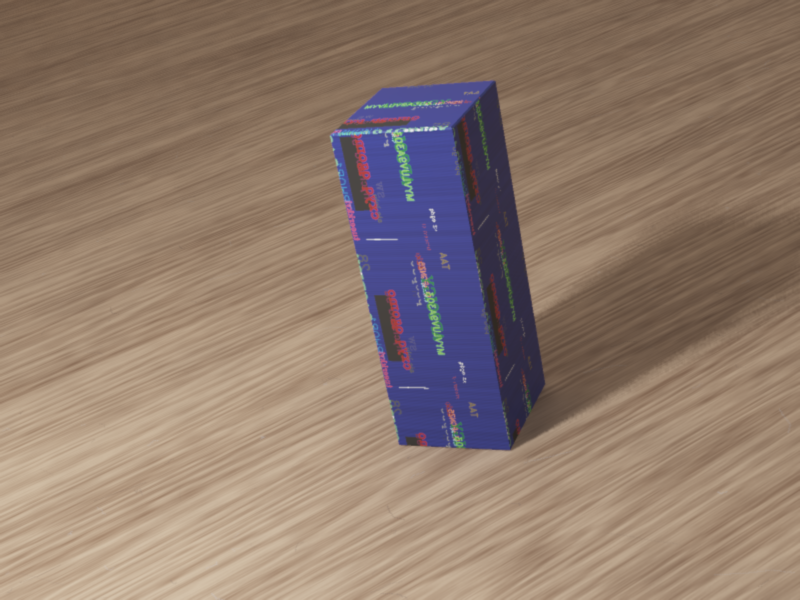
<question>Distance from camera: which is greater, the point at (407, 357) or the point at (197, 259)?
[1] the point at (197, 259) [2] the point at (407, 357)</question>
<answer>[1] the point at (197, 259)</answer>
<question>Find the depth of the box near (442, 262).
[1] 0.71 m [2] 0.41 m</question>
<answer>[1] 0.71 m</answer>
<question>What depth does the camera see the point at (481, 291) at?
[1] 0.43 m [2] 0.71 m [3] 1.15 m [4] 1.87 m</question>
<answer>[2] 0.71 m</answer>
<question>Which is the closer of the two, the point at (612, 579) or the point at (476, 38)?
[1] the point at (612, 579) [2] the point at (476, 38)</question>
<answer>[1] the point at (612, 579)</answer>
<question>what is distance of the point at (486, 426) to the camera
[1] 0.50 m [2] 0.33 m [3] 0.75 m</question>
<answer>[3] 0.75 m</answer>
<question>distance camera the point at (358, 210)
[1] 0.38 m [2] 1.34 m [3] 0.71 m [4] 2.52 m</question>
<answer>[3] 0.71 m</answer>
